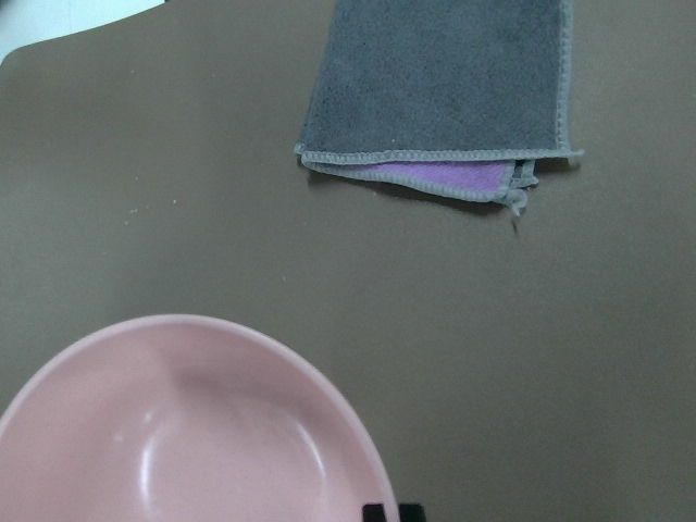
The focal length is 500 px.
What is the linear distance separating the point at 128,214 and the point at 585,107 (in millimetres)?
256

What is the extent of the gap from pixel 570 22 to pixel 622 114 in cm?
5.1

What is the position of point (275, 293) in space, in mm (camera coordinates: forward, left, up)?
(265, 39, -18)

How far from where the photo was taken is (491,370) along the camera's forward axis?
22.9cm

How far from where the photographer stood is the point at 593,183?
0.764 feet

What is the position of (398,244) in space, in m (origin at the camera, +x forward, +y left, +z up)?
(0.252, -0.025, 0.008)

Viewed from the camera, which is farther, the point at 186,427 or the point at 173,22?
the point at 173,22

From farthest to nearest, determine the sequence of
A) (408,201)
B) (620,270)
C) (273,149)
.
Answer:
(273,149) > (408,201) > (620,270)

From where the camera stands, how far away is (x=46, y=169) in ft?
1.063

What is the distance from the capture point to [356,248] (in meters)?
0.258

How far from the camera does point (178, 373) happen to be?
0.614ft

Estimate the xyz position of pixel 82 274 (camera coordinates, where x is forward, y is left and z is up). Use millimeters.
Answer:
(301, 160, -9)

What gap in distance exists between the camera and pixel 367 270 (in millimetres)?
254

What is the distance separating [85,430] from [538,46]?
256 millimetres

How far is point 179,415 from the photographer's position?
19.1 cm

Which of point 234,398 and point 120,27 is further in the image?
point 120,27

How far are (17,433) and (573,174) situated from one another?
247mm

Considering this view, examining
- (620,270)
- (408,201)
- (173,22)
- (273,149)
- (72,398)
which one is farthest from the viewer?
(173,22)

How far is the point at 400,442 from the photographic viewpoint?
0.233m

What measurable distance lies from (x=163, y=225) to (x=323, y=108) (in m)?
0.115

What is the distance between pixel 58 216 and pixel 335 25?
8.10 inches

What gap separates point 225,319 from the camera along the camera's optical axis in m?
0.270

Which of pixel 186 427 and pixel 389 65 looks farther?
pixel 389 65
